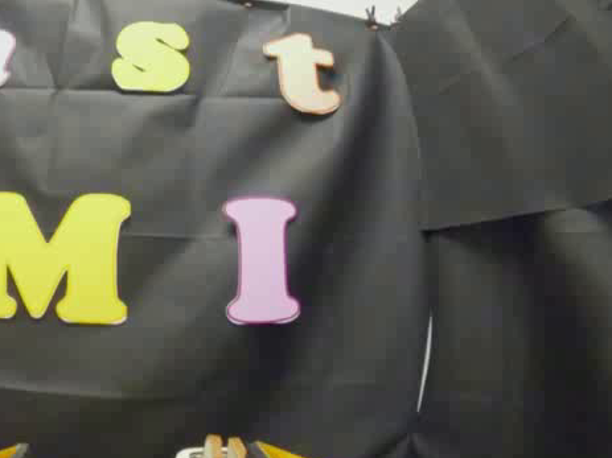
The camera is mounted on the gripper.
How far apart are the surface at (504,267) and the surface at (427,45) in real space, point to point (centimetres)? ~63.3 centimetres
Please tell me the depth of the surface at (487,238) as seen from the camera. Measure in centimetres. ~85.2 centimetres
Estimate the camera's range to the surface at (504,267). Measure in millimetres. ~799 millimetres
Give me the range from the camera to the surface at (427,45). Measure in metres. ~0.976 metres
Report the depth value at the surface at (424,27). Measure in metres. ~0.970 metres
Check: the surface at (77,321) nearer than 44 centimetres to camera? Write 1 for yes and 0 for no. 0
